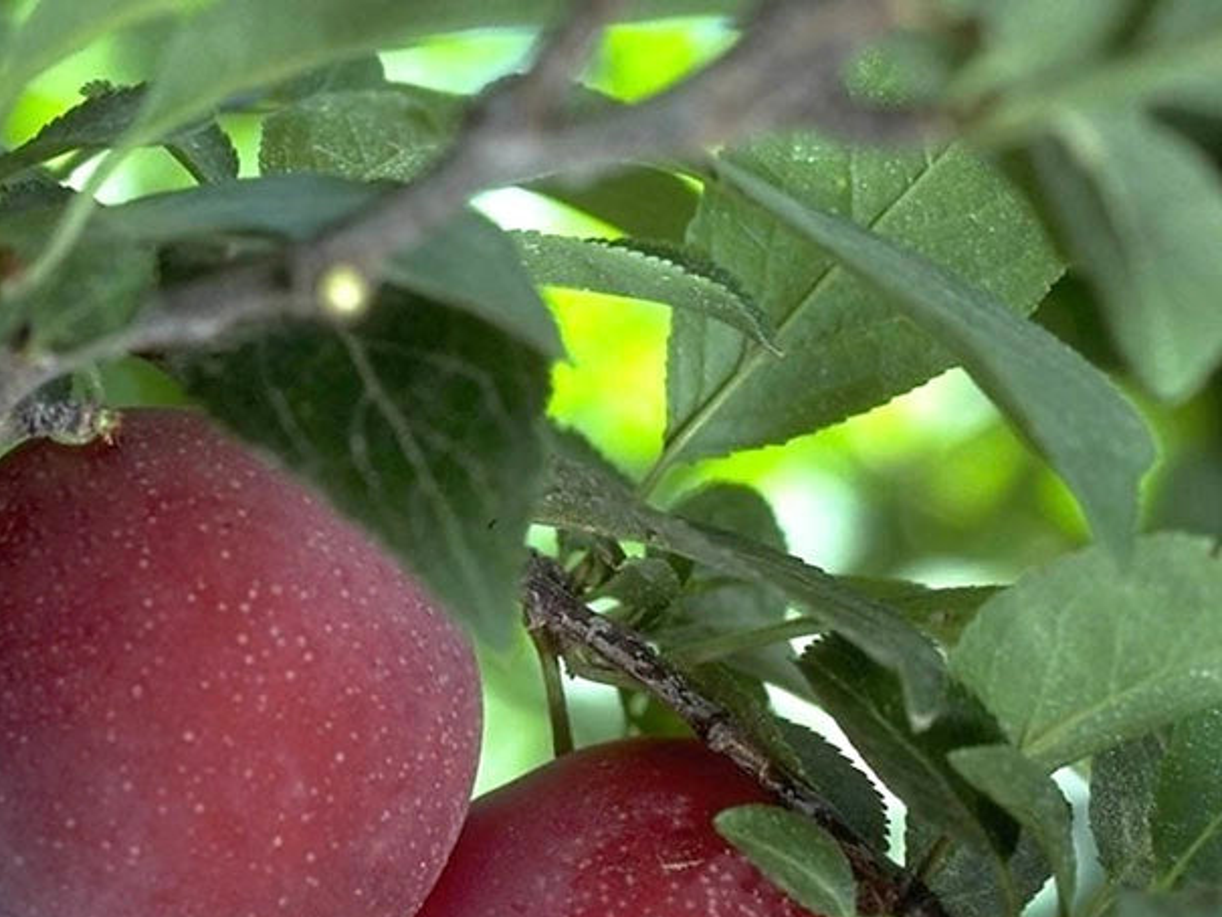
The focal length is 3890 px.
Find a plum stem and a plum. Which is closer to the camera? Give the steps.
Plum stem: at (554, 693), depth ≈ 38.1 cm
Plum: at (168, 732), depth ≈ 32.7 cm
Depths: 32.7 < 38.1
Answer: plum
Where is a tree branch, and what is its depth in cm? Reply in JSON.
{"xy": [752, 758], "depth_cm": 36.0}
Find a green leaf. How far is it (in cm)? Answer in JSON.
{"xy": [306, 211], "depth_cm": 28.4}
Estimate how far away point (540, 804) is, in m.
0.365
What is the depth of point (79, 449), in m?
0.333
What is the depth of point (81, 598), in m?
0.326
